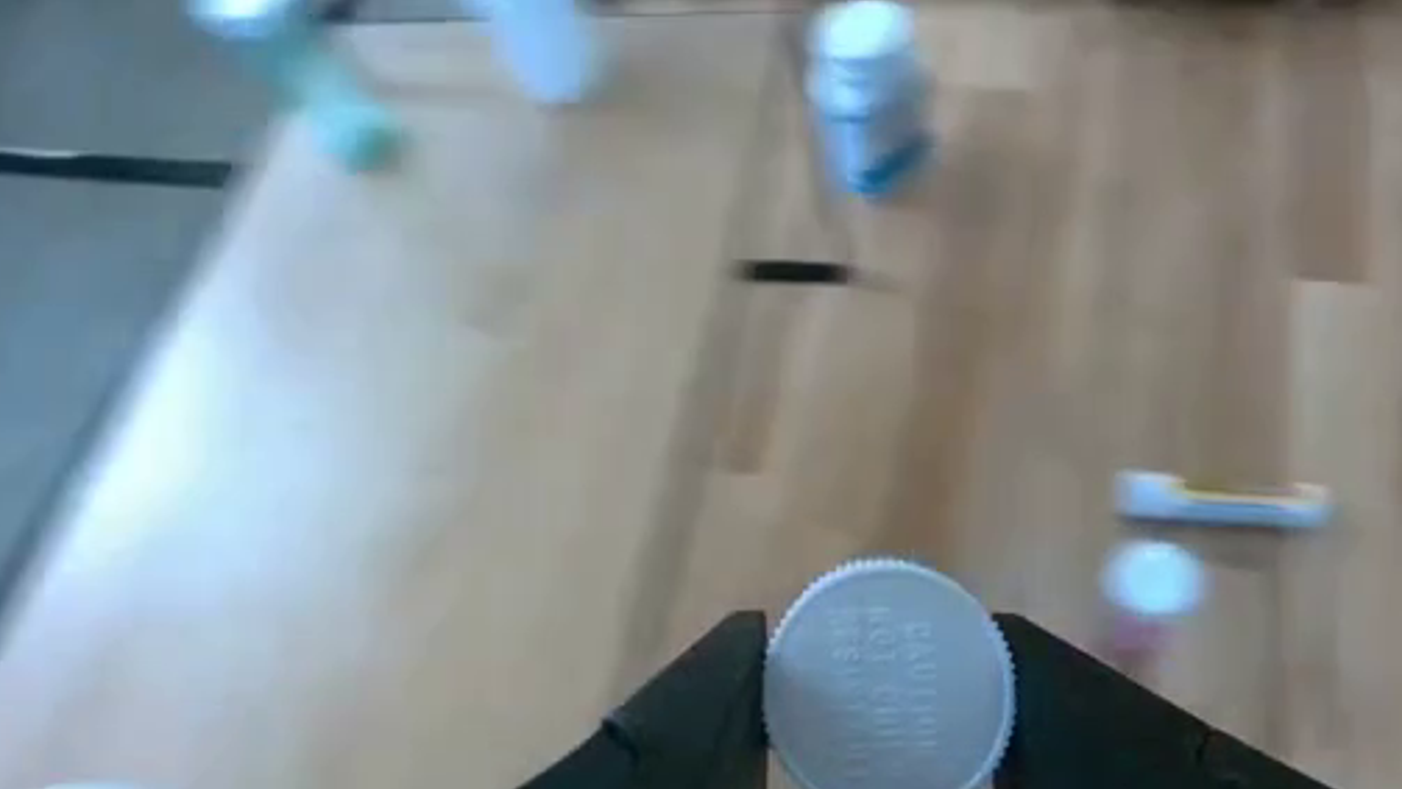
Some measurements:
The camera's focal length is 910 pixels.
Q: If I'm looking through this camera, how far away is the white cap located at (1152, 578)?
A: approximately 30.3 centimeters
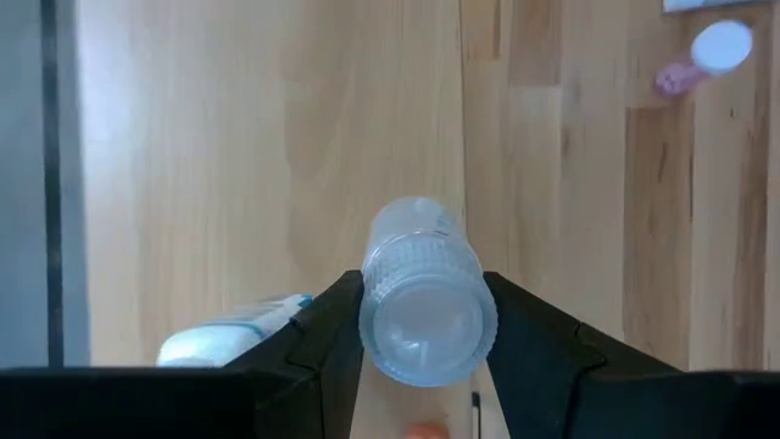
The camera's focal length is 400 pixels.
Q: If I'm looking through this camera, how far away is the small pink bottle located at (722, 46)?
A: approximately 21.6 centimeters
